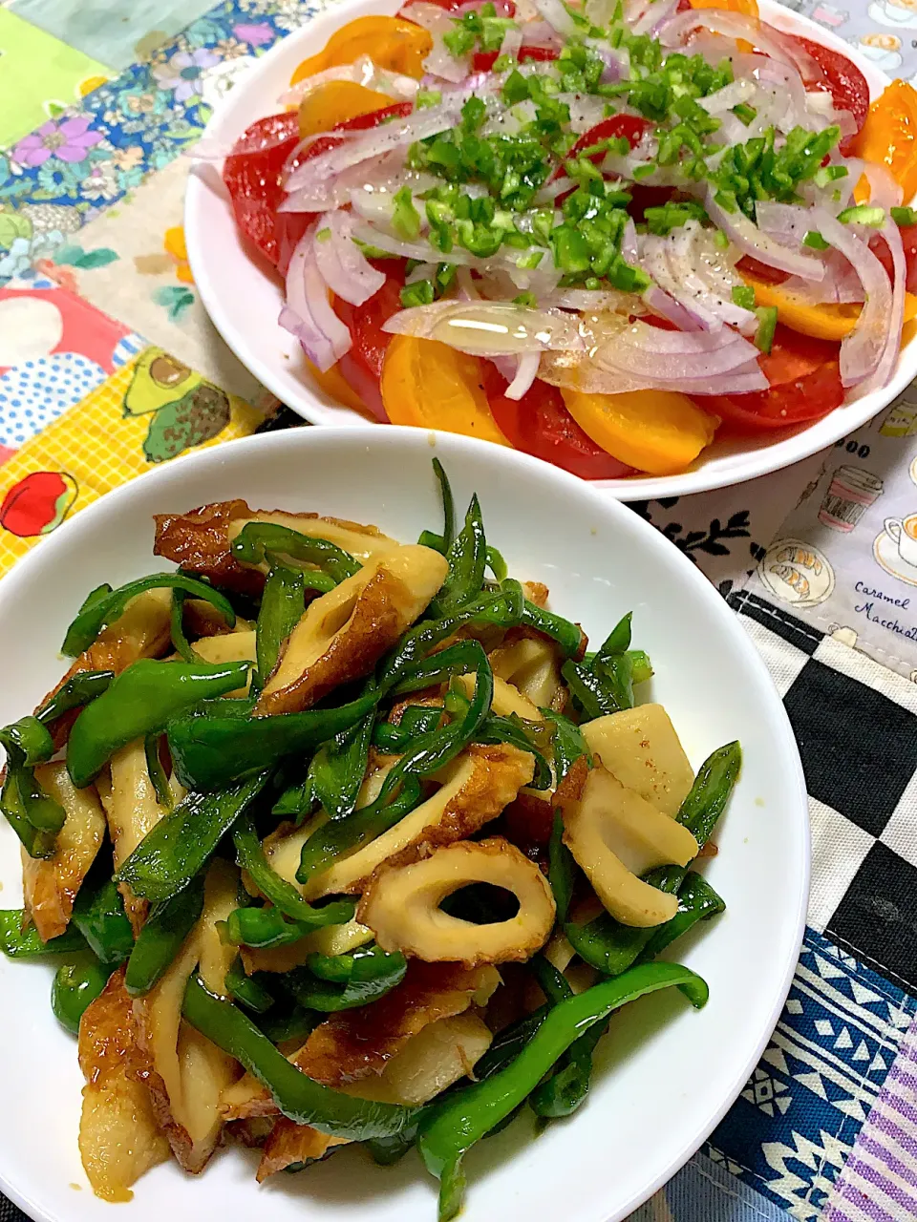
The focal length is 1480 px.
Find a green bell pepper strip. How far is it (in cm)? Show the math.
Pixel: (409, 763)
Edge pixels: (306, 880), (487, 658)
Size in the image = sqrt((487 - 306)^2 + (880 - 658)^2) = 286 px
Real size: about 6.2 cm
Depth = focal length * real size / size in the image = 1480 * 6.2 / 286 = 32.1 cm
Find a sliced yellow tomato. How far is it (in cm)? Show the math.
Pixel: (645, 427)
Edge pixels: (567, 410), (711, 441)
Size in the image = sqrt((711 - 567)^2 + (441 - 410)^2) = 147 px
Real size: about 4.2 cm
Depth = focal length * real size / size in the image = 1480 * 4.2 / 147 = 42.3 cm
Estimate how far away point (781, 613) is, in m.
0.433
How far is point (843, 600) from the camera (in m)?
0.435
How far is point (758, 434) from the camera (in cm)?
43.6
